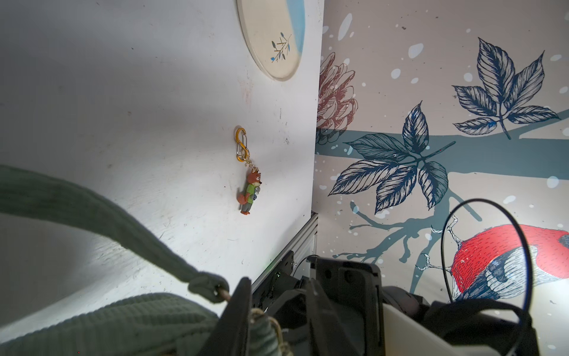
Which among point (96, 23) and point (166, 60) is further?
point (166, 60)

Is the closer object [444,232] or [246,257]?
[246,257]

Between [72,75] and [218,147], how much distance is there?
16.0 cm

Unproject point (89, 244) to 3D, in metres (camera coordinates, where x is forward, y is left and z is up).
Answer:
(0.182, 0.174, -0.061)

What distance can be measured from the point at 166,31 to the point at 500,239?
812 millimetres

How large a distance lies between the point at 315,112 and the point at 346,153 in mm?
174

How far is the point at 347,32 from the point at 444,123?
1.188 ft

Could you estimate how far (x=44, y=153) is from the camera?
0.151 meters

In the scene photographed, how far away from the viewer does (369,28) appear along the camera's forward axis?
22.05 inches

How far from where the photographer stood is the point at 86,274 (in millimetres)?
183

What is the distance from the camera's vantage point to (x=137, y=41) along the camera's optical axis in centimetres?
19.1

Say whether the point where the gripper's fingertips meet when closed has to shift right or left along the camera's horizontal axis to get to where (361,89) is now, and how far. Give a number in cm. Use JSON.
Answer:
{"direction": "right", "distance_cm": 24.4}

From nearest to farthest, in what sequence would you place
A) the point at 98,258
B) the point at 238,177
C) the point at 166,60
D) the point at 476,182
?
the point at 98,258
the point at 166,60
the point at 238,177
the point at 476,182

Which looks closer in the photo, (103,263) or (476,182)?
(103,263)

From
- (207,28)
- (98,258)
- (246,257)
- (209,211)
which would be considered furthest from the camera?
(246,257)

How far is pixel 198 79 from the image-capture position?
25.1cm

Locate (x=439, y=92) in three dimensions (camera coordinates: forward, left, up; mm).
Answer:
(513, -408, 197)

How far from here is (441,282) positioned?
0.609 meters

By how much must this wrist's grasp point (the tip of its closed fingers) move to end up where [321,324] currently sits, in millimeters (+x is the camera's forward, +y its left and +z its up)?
(-22, -15, -1)

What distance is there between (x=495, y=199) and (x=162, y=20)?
0.758 metres

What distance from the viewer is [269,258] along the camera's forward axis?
19.24 inches

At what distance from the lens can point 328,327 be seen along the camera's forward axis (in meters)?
0.067

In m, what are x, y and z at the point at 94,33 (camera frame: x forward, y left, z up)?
(0.164, 0.154, 0.109)

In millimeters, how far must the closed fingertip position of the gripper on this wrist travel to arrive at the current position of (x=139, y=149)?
196

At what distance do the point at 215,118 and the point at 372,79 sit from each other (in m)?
0.506

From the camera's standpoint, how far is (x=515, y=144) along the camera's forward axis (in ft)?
1.520

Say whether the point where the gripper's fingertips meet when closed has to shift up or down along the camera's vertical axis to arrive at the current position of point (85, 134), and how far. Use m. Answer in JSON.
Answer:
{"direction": "up", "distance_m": 0.082}
